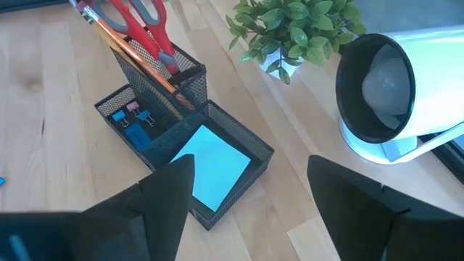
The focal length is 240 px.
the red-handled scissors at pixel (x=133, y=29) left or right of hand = Left
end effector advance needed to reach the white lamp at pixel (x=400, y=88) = 0.13 metres
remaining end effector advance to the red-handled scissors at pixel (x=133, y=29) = 0.18 metres
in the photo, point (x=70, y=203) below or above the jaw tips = Below
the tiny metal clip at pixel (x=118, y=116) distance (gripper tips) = 0.27 metres
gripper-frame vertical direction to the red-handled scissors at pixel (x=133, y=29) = Up
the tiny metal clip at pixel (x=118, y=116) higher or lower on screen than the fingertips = Higher
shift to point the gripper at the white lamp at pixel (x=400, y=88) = Right by 0.15 metres and up by 0.01 metres
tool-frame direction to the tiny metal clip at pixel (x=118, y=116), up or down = Down
